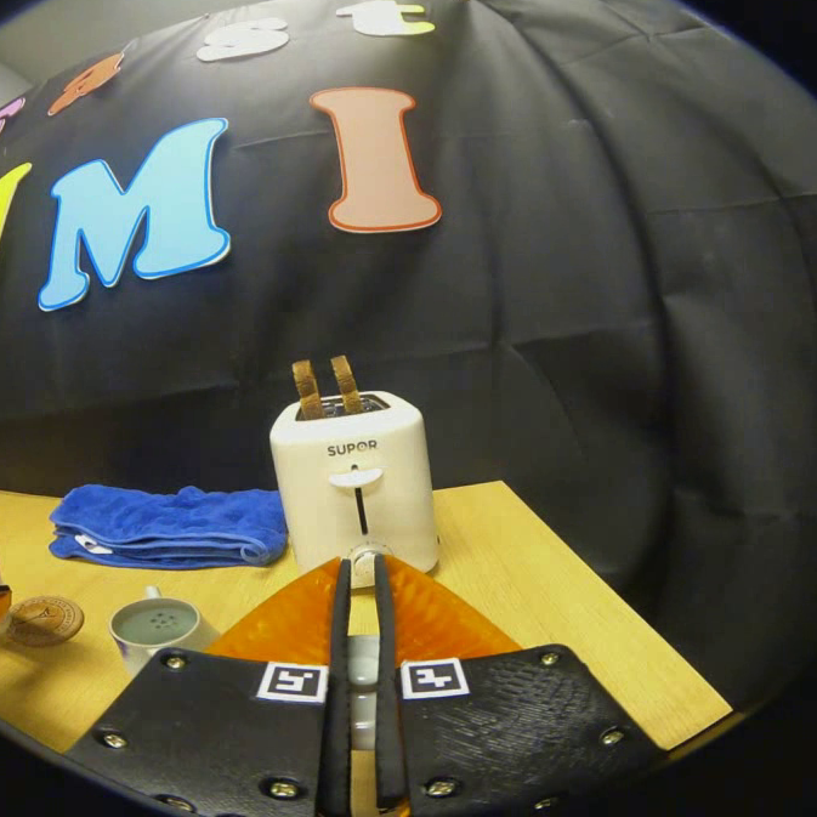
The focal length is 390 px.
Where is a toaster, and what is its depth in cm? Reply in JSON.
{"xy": [352, 466], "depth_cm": 27.6}
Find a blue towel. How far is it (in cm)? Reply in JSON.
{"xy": [120, 527], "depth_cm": 38.5}
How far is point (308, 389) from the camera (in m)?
0.36
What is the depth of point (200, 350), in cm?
49.2
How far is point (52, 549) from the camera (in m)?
0.33
